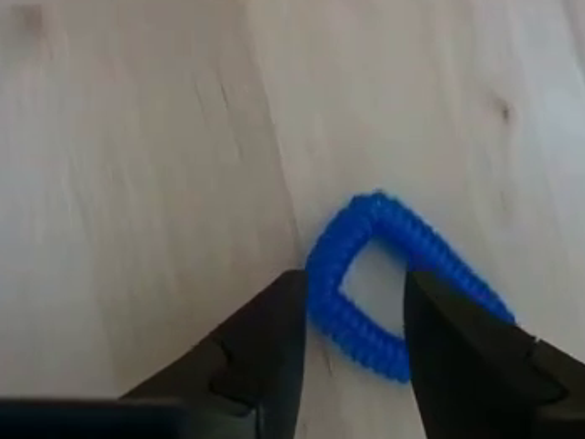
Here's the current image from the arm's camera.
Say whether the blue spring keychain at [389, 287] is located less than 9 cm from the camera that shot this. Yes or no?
no

